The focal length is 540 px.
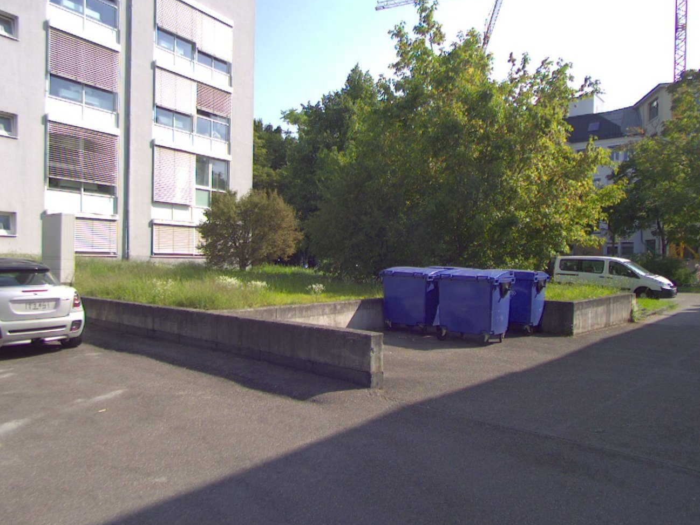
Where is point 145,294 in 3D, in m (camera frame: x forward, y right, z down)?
(9.55, -3.74, 0.56)

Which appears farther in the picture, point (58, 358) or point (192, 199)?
point (192, 199)

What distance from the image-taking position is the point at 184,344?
793 centimetres

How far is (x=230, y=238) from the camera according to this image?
19071 mm

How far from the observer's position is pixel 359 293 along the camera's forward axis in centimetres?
1212

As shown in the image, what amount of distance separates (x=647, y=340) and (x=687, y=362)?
214cm

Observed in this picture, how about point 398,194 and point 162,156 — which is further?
point 162,156

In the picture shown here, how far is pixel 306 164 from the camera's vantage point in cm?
3314

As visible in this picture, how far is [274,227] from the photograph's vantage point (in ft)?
66.8

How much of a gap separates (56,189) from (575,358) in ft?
55.0

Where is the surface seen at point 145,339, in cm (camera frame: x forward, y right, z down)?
(834, -327, 118)

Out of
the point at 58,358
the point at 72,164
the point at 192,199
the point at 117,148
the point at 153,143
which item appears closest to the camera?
the point at 58,358

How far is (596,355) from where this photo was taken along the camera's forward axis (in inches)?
363

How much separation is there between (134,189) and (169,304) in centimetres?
1345

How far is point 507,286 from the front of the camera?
10.0m

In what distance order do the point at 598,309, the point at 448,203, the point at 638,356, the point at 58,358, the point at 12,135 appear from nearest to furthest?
the point at 58,358
the point at 638,356
the point at 598,309
the point at 448,203
the point at 12,135

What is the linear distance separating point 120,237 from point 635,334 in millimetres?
16993

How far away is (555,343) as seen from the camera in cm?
1020

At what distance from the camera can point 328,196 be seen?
17.0m

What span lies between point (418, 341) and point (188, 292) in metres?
4.14

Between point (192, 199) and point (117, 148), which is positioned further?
point (192, 199)

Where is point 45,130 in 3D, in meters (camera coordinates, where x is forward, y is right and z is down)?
(17.34, -10.27, -4.29)

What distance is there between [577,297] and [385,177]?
19.7 feet
